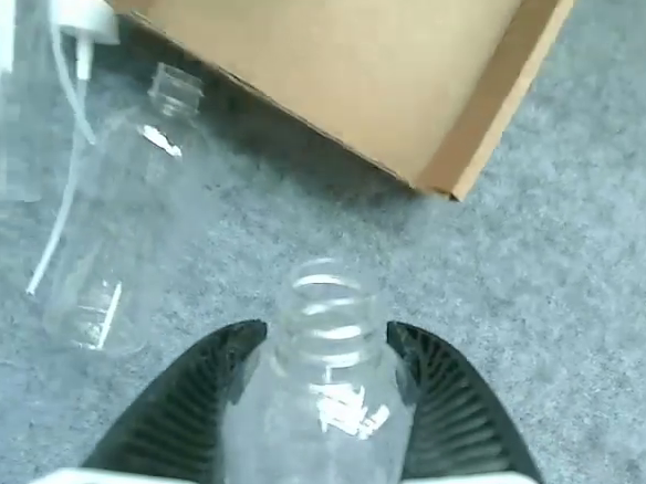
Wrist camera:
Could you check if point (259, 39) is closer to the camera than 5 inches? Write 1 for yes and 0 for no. 0
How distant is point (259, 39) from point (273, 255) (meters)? 0.095 meters
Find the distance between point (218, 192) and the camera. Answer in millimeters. The depth is 224 millimeters.
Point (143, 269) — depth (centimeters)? About 22.7 centimeters.
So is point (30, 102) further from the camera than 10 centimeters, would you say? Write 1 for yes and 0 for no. 1
